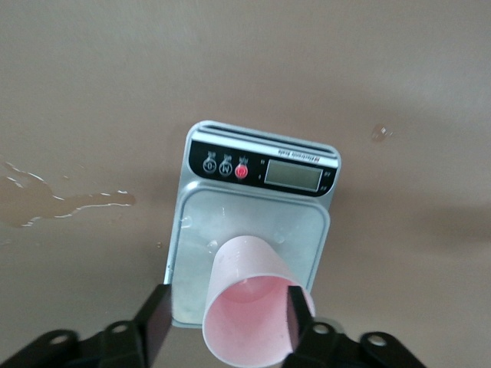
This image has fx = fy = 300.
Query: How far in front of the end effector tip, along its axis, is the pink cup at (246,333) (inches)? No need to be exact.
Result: 3 inches along the approach axis.
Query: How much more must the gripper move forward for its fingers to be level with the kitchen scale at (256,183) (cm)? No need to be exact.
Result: That'd be 11 centimeters.
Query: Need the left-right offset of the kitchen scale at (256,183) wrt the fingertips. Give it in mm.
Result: 18 millimeters to the right, roughly.
